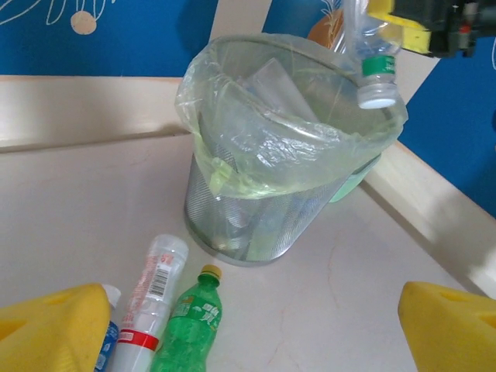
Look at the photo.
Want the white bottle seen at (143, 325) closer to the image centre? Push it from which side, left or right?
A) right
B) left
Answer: B
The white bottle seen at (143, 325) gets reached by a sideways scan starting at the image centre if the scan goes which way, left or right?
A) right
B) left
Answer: B
